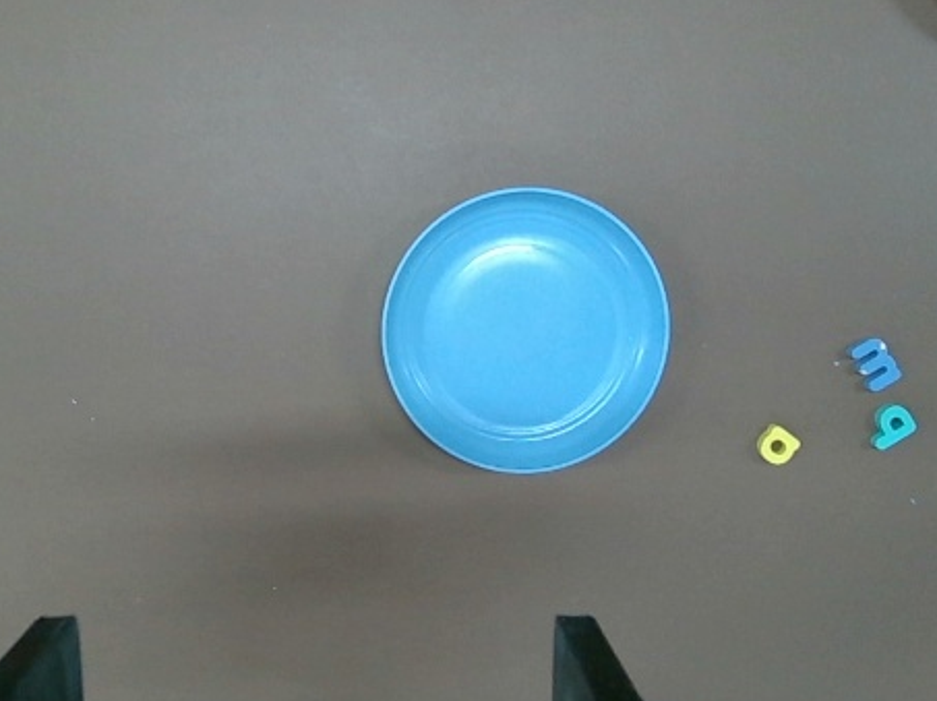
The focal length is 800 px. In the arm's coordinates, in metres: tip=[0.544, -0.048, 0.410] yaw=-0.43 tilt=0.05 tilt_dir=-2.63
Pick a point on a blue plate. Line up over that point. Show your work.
Blue plate: pixel (526, 323)
Spot straight below the gripper: (375, 341)
Error right in the image ≈ 0.106 m
Error up in the image ≈ 0.013 m
Image right, in the arm's axes = (cos(yaw), sin(yaw)) = (cos(-0.43), sin(-0.43)) = (0.909, -0.417)
Image up, in the arm's axes = (-sin(yaw), cos(yaw)) = (0.417, 0.909)
Move = error right * image right + error up * image up = 0.106 * (0.909, -0.417) + 0.013 * (0.417, 0.909) = (0.102, -0.032) m
Goal = tip + move = (0.544, -0.048) + (0.102, -0.032) = (0.646, -0.080) m
Length of the move = sqrt(0.102^2 + (-0.032)^2) = 0.107 m
Lined up before the move (within 0.02 m)? 0.107 >= 0.02, so no
